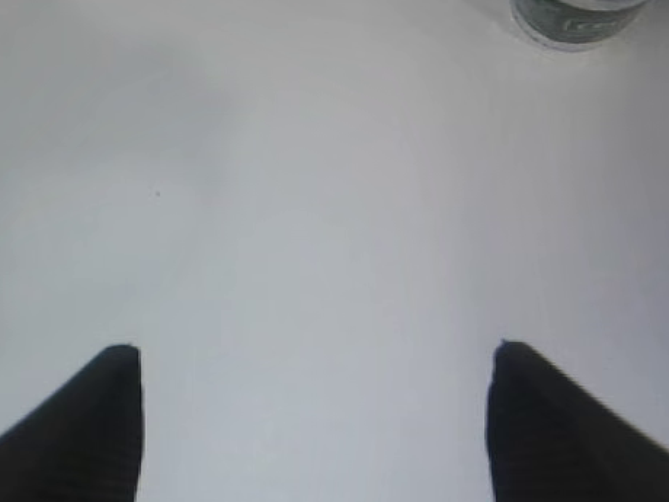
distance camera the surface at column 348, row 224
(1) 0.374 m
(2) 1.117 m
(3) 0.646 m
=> (1) 0.374 m
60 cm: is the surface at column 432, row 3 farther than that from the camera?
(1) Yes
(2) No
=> (2) No
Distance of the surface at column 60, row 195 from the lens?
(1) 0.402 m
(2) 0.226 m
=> (1) 0.402 m
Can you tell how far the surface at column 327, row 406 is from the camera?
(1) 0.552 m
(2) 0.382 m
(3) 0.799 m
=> (2) 0.382 m
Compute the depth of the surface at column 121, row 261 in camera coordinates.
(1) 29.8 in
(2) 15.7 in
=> (2) 15.7 in
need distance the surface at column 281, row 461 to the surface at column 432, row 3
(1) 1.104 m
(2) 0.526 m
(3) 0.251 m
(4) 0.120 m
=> (3) 0.251 m
